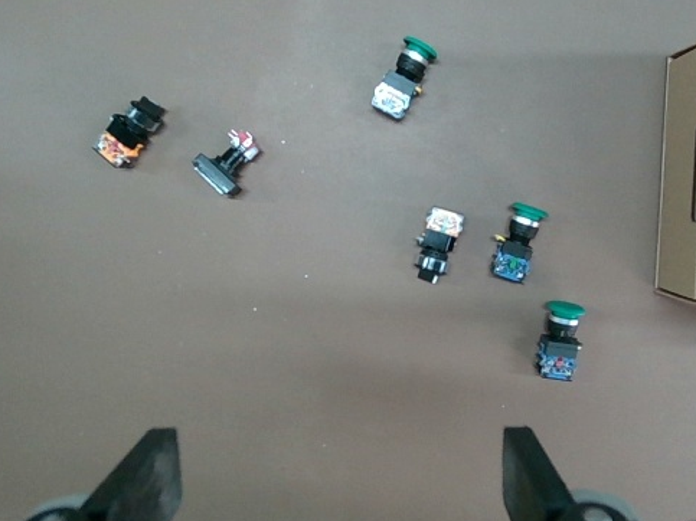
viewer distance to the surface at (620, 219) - 57 cm
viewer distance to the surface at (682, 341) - 57 cm
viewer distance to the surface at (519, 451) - 13 cm
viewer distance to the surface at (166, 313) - 62 cm
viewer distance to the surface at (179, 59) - 59 cm
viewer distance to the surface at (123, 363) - 64 cm
